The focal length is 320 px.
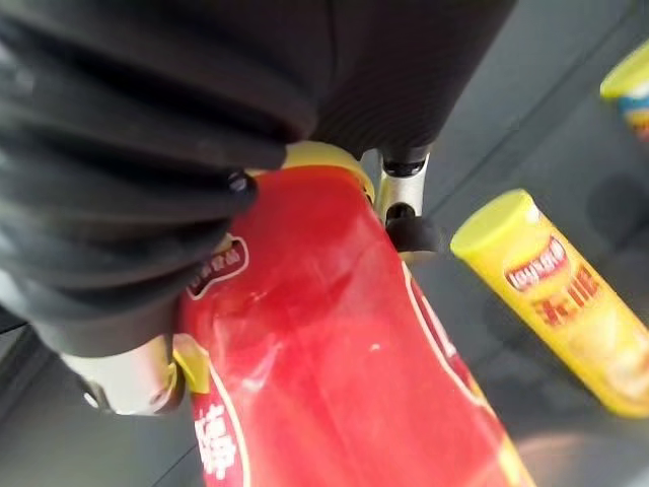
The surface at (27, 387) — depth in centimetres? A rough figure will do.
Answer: About 57 cm.
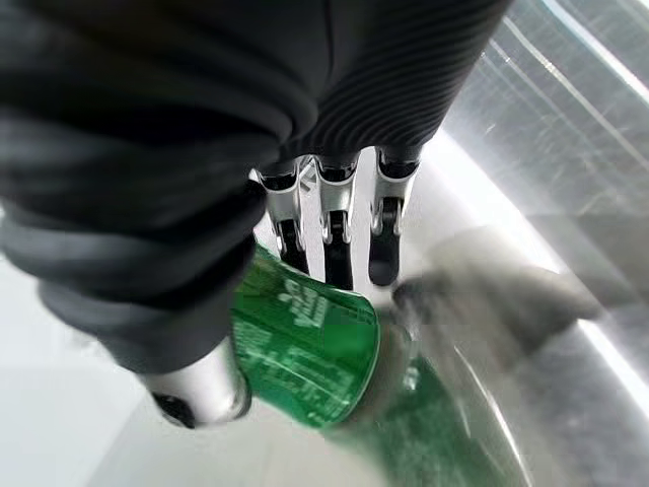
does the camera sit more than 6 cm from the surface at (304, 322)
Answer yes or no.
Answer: Yes.
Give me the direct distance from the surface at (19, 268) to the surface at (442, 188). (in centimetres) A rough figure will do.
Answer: About 21 cm.
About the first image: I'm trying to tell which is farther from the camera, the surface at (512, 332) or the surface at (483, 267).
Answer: The surface at (512, 332).
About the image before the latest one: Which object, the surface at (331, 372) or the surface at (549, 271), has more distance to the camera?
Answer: The surface at (549, 271).
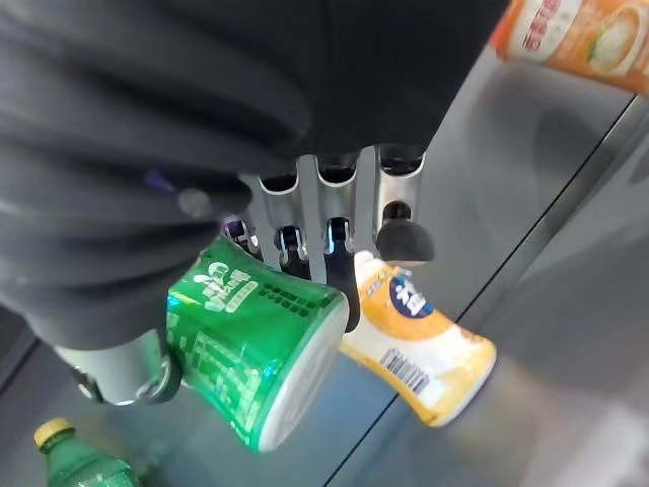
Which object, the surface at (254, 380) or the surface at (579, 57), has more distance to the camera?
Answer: The surface at (579, 57).
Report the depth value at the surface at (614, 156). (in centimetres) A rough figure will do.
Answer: About 25 cm.
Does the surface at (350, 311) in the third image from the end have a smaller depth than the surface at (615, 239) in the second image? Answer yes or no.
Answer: Yes.
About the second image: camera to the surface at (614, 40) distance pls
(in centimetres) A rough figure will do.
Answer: About 16 cm.
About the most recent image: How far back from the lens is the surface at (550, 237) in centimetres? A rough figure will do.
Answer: About 26 cm.
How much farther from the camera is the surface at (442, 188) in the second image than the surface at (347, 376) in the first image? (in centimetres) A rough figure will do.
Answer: 13 cm.
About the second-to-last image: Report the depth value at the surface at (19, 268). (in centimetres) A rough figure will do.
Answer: About 6 cm.
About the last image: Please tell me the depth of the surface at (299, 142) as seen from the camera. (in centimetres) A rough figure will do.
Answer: About 7 cm.
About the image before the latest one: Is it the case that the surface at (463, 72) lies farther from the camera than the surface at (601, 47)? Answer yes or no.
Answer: No.
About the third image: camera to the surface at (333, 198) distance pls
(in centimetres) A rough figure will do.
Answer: About 12 cm.
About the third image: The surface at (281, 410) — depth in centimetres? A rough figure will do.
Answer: About 8 cm.
